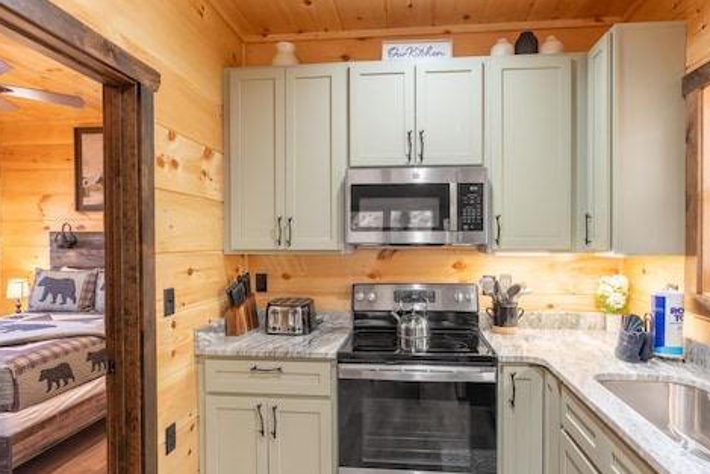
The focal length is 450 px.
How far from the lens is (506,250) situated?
7.56ft

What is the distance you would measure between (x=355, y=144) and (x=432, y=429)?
1.45 m

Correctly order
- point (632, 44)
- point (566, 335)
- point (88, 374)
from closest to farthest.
1. point (632, 44)
2. point (566, 335)
3. point (88, 374)

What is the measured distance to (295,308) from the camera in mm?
2394

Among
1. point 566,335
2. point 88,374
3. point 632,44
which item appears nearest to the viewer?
point 632,44

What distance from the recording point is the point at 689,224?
1.90 metres

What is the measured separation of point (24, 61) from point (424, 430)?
3.65 metres

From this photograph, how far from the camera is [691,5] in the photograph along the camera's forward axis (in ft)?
6.37

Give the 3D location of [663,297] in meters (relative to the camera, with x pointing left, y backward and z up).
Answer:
(-1.31, -1.86, -0.26)

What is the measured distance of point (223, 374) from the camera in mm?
2167

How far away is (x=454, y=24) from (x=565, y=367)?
197cm

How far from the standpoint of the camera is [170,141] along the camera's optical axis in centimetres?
198

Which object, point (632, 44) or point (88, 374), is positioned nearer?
point (632, 44)

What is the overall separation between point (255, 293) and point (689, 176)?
7.60 ft

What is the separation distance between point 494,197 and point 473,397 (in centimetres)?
99

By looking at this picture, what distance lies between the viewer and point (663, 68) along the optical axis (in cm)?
197

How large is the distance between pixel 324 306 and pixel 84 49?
174 cm

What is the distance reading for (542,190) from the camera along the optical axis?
227 cm

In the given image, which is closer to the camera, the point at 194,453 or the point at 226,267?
the point at 194,453

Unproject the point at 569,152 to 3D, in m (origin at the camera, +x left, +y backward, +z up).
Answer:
(-1.09, -2.25, 0.43)

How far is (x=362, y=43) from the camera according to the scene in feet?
8.99

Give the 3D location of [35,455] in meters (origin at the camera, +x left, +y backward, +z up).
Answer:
(1.86, -2.65, -1.27)
